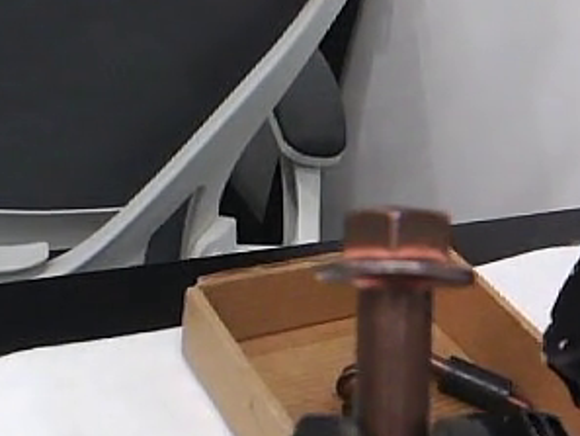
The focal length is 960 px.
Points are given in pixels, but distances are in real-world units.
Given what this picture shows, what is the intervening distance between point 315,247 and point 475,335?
0.386 feet

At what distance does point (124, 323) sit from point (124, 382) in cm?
4.4

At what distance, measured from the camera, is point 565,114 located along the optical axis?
3.708ft

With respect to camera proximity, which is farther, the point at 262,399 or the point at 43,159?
the point at 43,159

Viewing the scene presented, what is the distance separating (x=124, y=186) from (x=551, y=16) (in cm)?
60.4

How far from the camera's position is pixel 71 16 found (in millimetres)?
668

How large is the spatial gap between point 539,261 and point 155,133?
1.028 feet

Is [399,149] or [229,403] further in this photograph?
[399,149]

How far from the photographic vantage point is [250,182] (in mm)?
992

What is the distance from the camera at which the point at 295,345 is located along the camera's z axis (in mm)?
490

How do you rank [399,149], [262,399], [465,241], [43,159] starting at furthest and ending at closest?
1. [399,149]
2. [43,159]
3. [465,241]
4. [262,399]

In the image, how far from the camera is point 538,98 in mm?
1168

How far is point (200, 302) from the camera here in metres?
0.45

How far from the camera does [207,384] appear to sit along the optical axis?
449 millimetres

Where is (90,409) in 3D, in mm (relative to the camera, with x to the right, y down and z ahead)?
(-86, 84, 432)

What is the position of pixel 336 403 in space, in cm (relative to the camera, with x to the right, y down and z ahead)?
(2.2, 8.9, 45.9)

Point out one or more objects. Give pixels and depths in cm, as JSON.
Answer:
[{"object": "cardboard box", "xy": [239, 370], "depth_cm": 41.9}, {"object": "bolt", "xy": [387, 309], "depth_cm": 11.9}]

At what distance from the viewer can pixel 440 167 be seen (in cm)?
137.0
